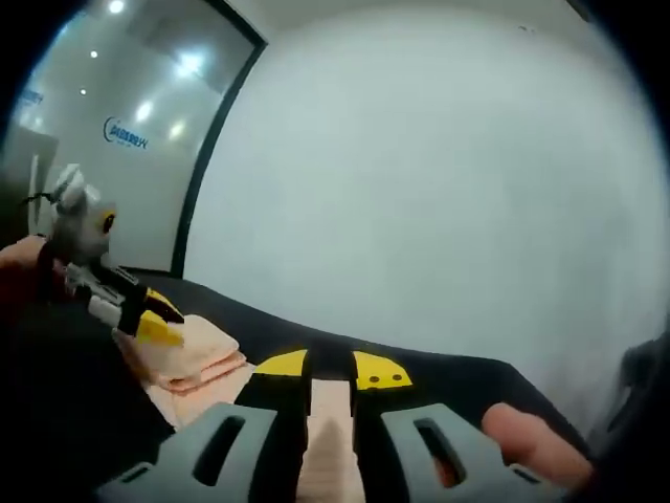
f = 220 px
### how far away is the spot at x=290, y=133 from the camera in this shot
A rough figure will do. Say it as you would aloud.
Seven hundred twenty-two millimetres.

### which one closer to camera, the spot at x=367, y=270 or the spot at x=451, y=241?
The spot at x=451, y=241.

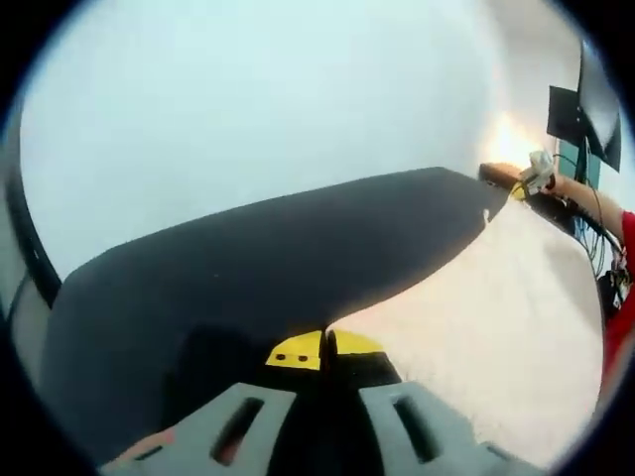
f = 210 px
### how far away is the spot at x=413, y=230 from the camera in this shot
A rough figure will do. Say it as you would aloud.
Two hundred eighty-six millimetres.

### which one closer to camera, the spot at x=424, y=216 or the spot at x=449, y=342?
The spot at x=449, y=342.

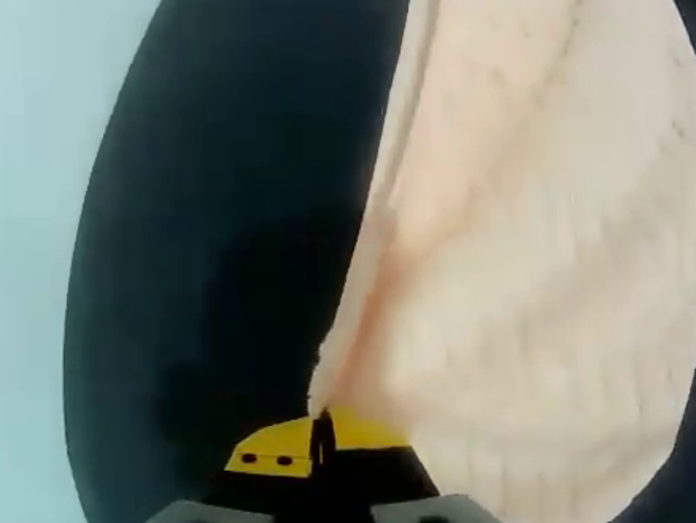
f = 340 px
### how far away is the dark table seen at x=226, y=234 from the camera in this shot
A rough figure will do. Say it as you would aloud.
One hundred eighty-one millimetres.

